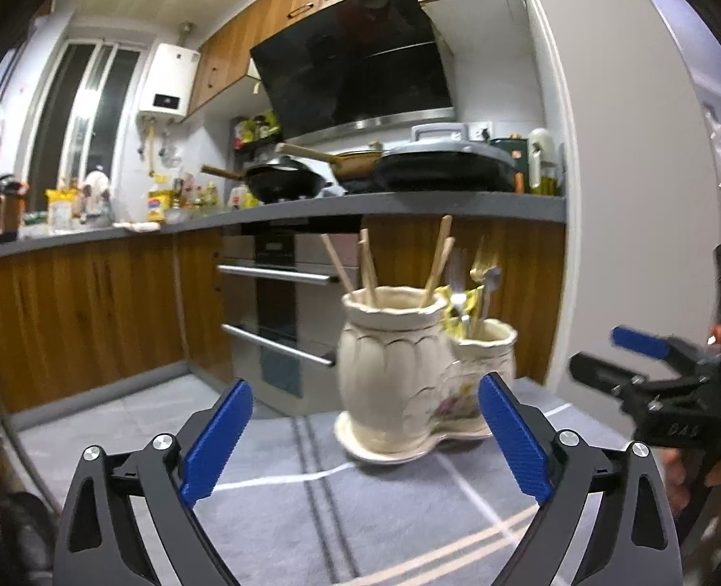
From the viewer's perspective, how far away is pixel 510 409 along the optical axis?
8.5 centimetres

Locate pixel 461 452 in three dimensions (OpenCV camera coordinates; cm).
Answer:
(10.1, 15.9, 25.0)

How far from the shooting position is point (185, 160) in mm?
1550

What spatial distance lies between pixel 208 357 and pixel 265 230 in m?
0.69

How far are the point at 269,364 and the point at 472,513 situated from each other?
837 millimetres

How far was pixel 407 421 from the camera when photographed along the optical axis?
21.5cm

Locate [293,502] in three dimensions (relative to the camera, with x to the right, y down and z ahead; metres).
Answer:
(-0.055, 0.167, 0.186)

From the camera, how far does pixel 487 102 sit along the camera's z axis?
0.89 m

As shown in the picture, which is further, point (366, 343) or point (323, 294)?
point (323, 294)

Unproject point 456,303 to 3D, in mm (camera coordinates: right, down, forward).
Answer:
(101, 11, 296)

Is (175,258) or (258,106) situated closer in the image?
(175,258)

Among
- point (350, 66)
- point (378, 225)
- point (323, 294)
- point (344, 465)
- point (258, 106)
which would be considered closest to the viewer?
point (344, 465)

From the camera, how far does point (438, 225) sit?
0.55 meters

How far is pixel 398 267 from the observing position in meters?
0.61

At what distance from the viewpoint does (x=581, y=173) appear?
30.2 centimetres

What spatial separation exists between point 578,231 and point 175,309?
1547 millimetres

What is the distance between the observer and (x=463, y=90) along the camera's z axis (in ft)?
3.04

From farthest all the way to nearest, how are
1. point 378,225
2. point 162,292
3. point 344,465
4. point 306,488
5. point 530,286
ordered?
point 162,292 → point 378,225 → point 530,286 → point 344,465 → point 306,488

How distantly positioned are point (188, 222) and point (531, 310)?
121.6 cm

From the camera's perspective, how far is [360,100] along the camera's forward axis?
1.05 meters

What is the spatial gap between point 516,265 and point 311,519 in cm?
49.5

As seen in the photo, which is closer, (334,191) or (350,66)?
(350,66)
